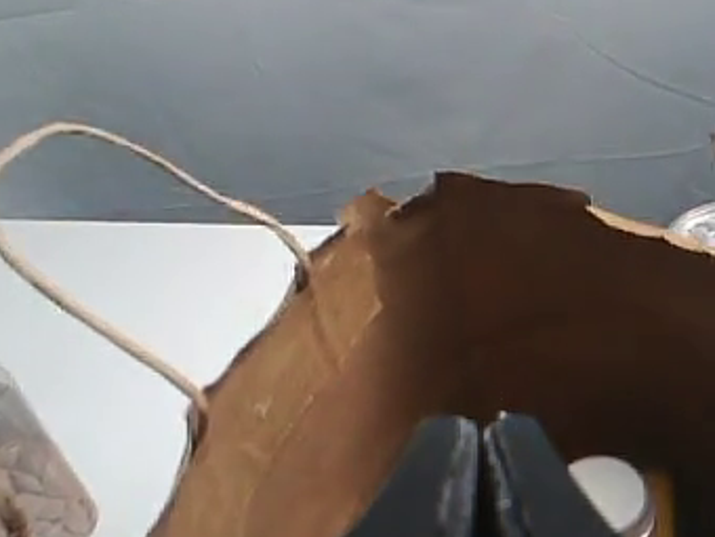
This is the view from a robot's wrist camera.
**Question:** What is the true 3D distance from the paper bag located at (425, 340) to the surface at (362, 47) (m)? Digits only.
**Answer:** 0.626

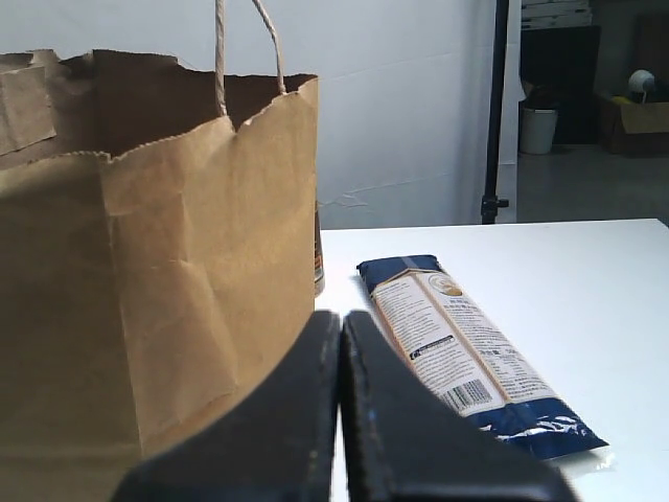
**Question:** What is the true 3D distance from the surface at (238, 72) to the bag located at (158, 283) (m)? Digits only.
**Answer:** 0.758

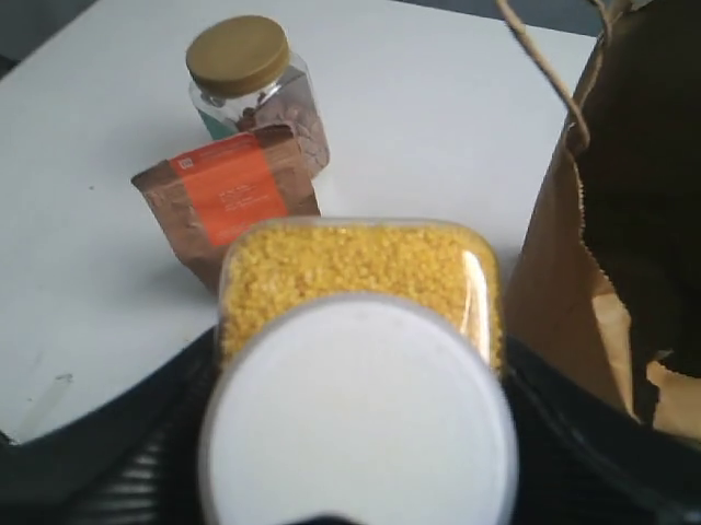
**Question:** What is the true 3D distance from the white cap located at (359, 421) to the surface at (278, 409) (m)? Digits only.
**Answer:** 0.012

